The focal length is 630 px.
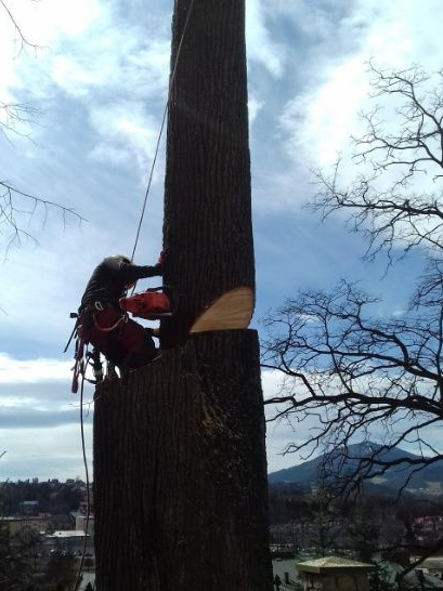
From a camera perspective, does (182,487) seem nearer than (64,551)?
Yes

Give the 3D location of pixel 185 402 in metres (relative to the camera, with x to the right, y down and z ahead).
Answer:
(-0.14, 0.41, 2.42)

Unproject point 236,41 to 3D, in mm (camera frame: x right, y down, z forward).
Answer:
(76, -1285, 3232)

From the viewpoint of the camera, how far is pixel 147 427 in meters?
2.41

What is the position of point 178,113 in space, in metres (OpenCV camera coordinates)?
(-0.21, -0.89, 3.09)

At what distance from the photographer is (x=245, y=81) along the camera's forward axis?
10.6 ft

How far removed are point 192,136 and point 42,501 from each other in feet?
76.3

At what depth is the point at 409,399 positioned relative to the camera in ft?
27.5

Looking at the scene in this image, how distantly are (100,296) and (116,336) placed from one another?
325 mm

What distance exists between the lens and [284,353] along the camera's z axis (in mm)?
8925

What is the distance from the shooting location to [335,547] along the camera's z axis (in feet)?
45.8

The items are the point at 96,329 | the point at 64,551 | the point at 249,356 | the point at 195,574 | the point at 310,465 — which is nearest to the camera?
the point at 195,574

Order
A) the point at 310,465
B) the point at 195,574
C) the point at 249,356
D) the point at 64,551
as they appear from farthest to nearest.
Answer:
the point at 64,551 > the point at 310,465 > the point at 249,356 > the point at 195,574

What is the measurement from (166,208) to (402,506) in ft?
24.7

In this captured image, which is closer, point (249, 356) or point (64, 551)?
point (249, 356)

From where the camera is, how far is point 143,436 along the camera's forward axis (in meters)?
2.40

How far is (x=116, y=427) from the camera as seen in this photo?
2473 millimetres

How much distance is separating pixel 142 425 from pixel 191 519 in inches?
15.6

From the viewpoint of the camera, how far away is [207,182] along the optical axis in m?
2.93

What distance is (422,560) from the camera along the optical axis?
24.8 feet

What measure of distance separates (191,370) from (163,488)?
47 centimetres

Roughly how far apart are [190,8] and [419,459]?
7058 mm

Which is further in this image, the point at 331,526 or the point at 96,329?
the point at 331,526
